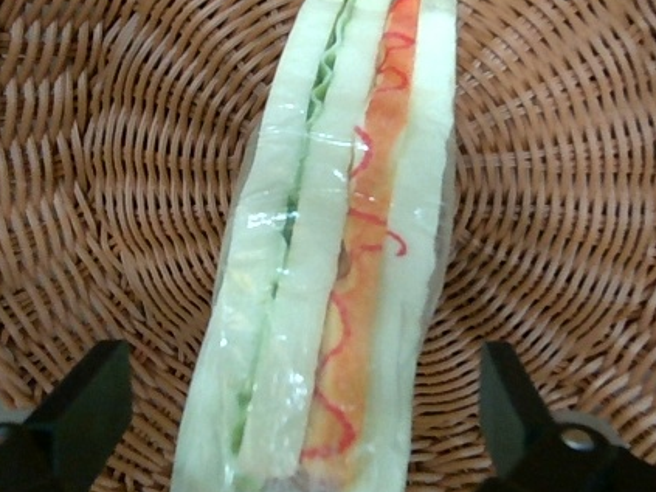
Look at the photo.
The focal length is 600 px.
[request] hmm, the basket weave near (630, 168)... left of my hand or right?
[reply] right
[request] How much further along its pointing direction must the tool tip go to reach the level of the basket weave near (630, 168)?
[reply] 2.0 in ahead.
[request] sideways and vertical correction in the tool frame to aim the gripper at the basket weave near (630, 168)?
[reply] Move 4.2 in to the right and 1.6 in up.
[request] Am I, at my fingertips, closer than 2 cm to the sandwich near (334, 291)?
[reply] nope
